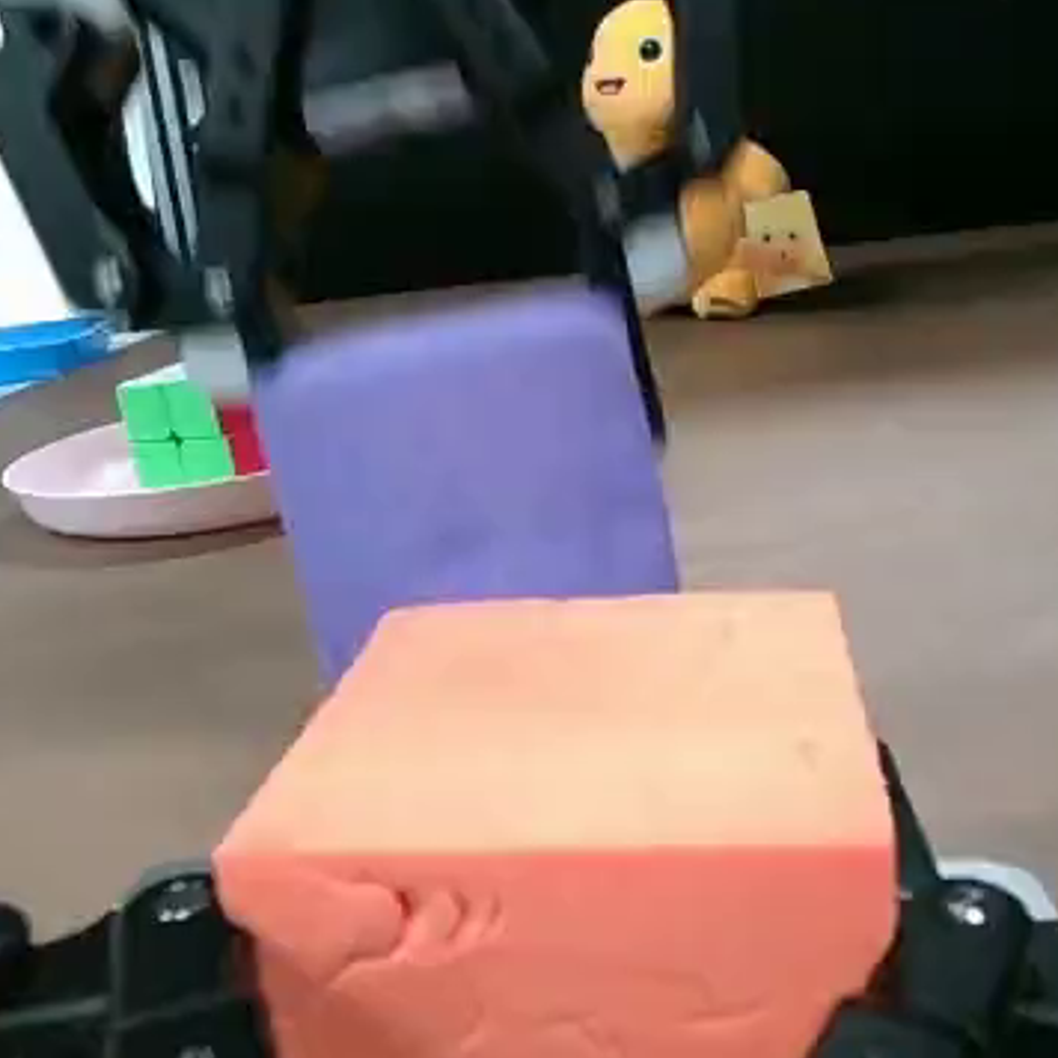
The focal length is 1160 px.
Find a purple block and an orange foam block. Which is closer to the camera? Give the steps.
Purple block: pixel (459, 453), depth ≈ 18.7 cm
Orange foam block: pixel (566, 860), depth ≈ 9.9 cm
Comparison: 9.9 < 18.7
Closer: orange foam block
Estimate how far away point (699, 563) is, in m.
0.36
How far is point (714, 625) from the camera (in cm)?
14.1
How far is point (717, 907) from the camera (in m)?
0.10
